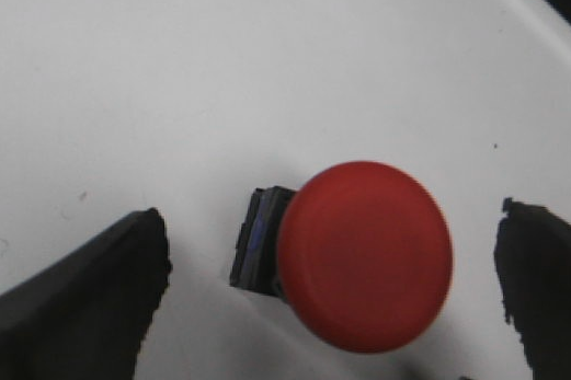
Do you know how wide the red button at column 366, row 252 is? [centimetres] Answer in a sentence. A gripper closing on the red button at column 366, row 252 needs an opening of about 3.7 cm.
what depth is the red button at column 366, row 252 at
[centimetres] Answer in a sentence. The red button at column 366, row 252 lies at roughly 10.9 cm from the camera.
